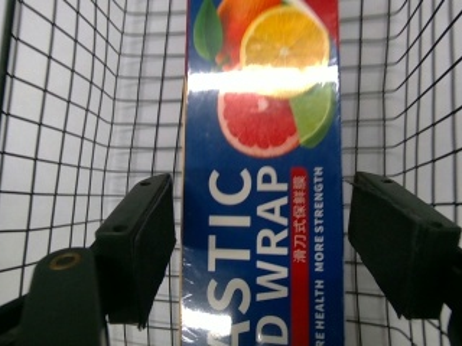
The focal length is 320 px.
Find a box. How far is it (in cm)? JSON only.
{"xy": [263, 218], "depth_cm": 9.5}
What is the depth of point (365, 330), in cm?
13.8
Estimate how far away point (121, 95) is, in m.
0.178
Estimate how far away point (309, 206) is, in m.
0.093
